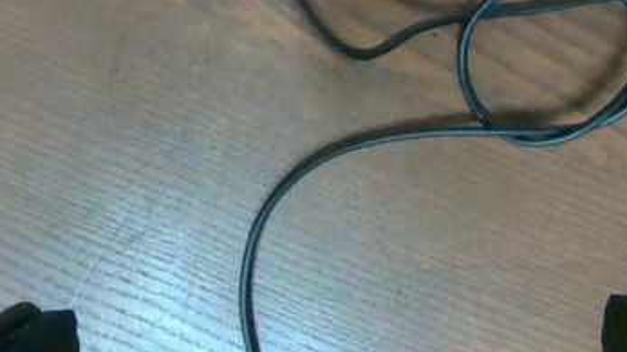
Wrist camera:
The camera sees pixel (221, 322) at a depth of 28 centimeters.
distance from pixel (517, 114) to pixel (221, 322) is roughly 17 centimeters
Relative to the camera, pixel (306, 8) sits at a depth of 26 centimeters.
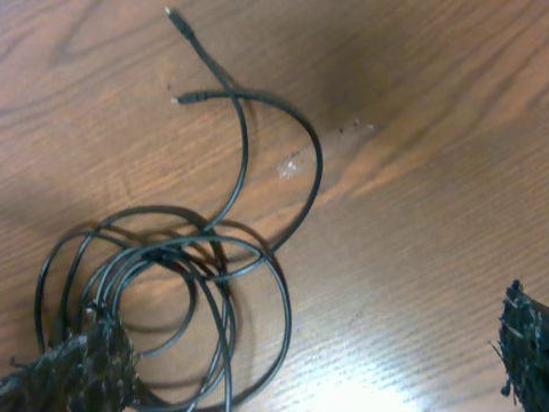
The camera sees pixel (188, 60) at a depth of 33 centimeters.
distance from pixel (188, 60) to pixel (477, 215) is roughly 27 centimeters
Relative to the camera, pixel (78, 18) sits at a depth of 36 centimeters.
